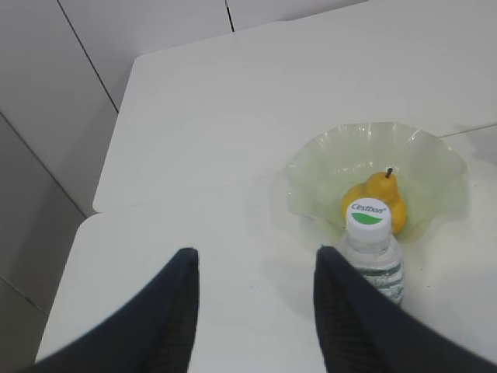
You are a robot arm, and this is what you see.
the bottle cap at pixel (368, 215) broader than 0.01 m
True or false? true
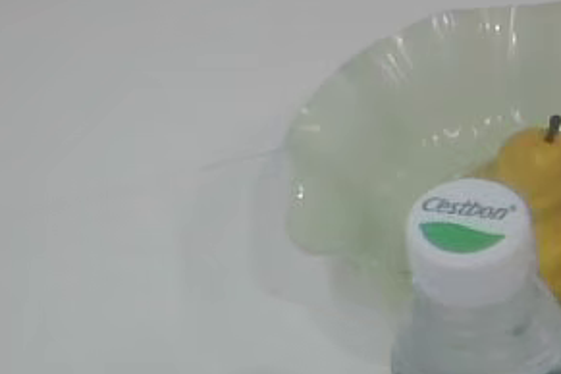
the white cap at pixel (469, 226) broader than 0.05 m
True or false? false
